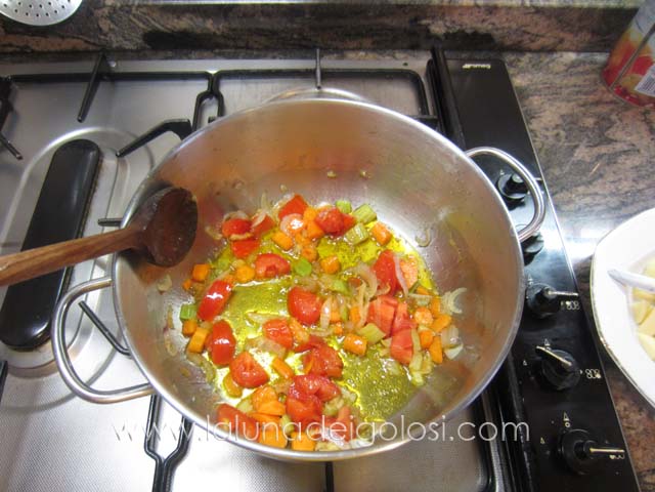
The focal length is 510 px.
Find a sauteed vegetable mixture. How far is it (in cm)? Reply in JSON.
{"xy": [315, 324], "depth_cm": 43.8}
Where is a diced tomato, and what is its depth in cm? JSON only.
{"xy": [313, 387], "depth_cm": 39.2}
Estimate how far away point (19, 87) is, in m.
0.51
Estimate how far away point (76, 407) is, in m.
0.38
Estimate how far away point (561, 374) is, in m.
0.34
